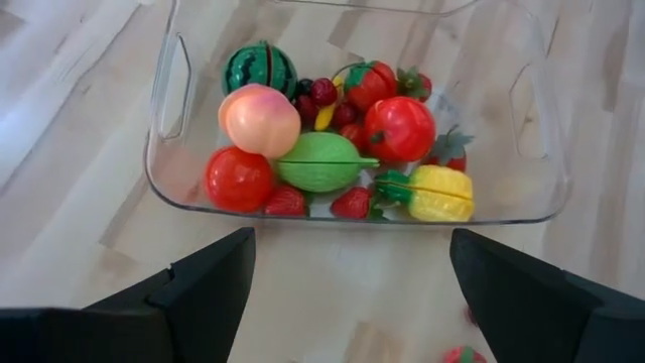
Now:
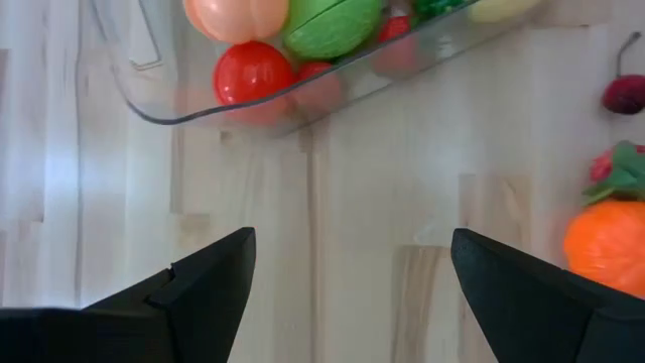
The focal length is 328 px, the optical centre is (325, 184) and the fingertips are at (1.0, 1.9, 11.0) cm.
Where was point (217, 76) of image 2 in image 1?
[213, 160]
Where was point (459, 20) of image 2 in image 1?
[402, 211]
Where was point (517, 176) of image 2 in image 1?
[396, 339]
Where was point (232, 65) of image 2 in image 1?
[229, 158]
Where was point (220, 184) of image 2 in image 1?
[162, 239]
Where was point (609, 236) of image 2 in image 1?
out of view
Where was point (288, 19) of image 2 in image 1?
[288, 153]
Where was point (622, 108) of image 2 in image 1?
[473, 323]
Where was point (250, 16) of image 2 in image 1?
[266, 143]
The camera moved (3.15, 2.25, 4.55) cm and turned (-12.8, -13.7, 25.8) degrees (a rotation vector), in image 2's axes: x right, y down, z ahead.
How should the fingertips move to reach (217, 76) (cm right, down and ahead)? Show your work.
In image 1: (213, 160)
Lens distortion: small
Corrected for the turn = (213, 160) rotated by (12.8, 13.7, -25.8) degrees = (276, 123)
Disparity in x = 276 − 217 = 59 px
Pixels from centre = 276 − 325 = -49 px
Depth = (focal length × move right − pixels from centre × move ahead) / disparity = (328 × 3.15 − (-49) × 4.55) / 59 = (1033.2 − (-222.95)) / 59 = 1256.15 / 59 = 21.3 cm
Right of the camera ≈ -7.1 cm
Down from the camera ≈ -7.1 cm
From the fingertips = (right, down, depth) − fingertips = (-7.1, -7.1, 21.3) − (1.0, 1.9, 11.0) = (-8.1, -9.0, 10.3) cm
Would closing now pinch that exact spot? no
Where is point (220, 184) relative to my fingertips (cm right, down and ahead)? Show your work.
In image 1: (162, 239)
Lens distortion: small
Corrected for the turn = (162, 239) rotated by (12.8, 13.7, -25.8) degrees = (272, 208)
Disparity in x = 272 − 220 = 52 px
Pixels from centre = 272 − 325 = -53 px
Depth = (focal length × move right − pixels from centre × move ahead) / disparity = (328 × 3.15 − (-53) × 4.55) / 52 = (1033.2 − (-241.15)) / 52 = 1274.35 / 52 = 24.5 cm
Right of the camera = (x − centre x) × depth / focal length = (220 − 325) × 24.5 / 328 = -7.8 cm
Down from the camera = (y − centre y) × depth / focal length = (184 − 184) × 24.5 / 328 = 0.0 cm
From the fingertips = (right, down, depth) − fingertips = (-7.8, 0.0, 24.5) − (1.0, 1.9, 11.0) = (-8.8, -1.9, 13.5) cm
Would closing now pinch that exact spot? no
